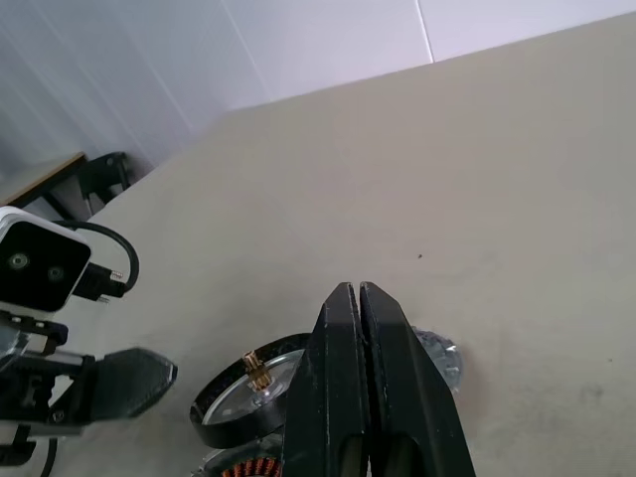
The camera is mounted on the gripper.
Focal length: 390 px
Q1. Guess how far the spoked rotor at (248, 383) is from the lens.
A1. around 19.7 centimeters

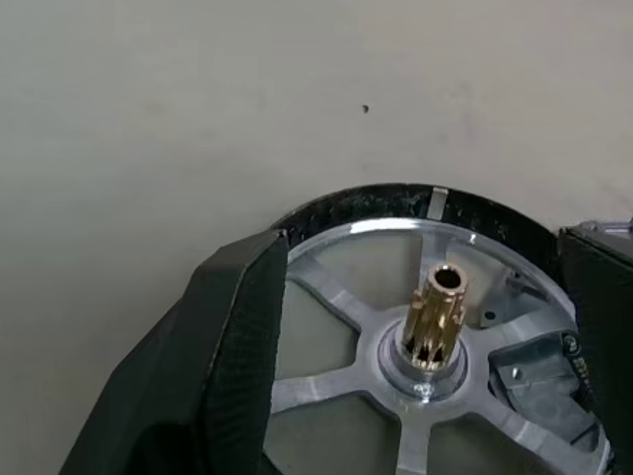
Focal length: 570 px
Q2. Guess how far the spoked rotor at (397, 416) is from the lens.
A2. around 12.1 centimeters

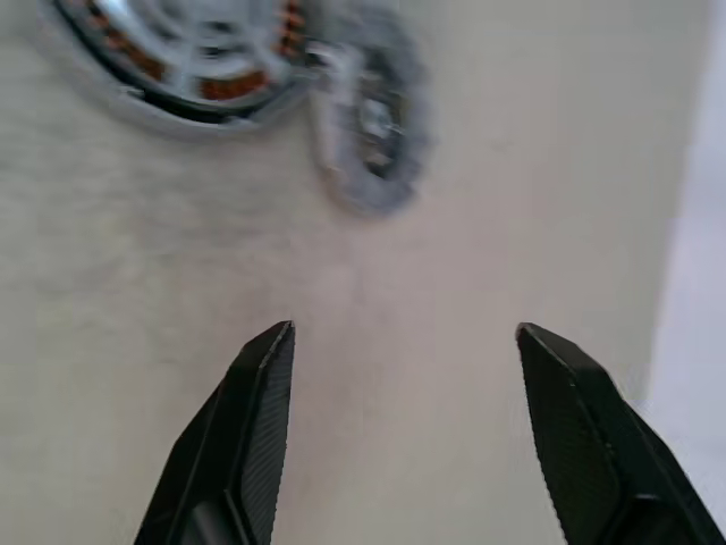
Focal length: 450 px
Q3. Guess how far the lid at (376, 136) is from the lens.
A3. around 20.2 centimeters

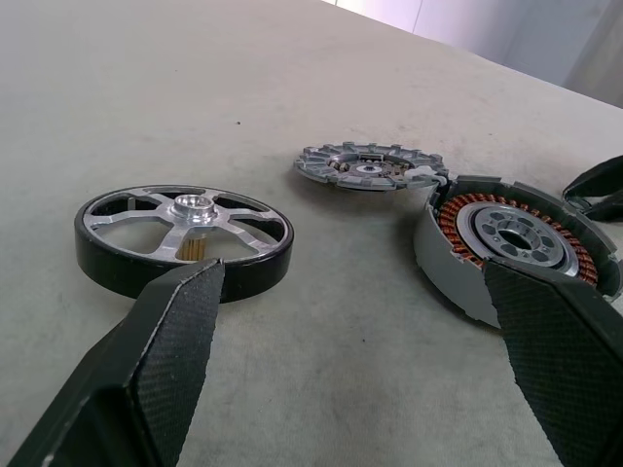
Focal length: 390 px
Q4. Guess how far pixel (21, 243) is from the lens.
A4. around 16.0 centimeters

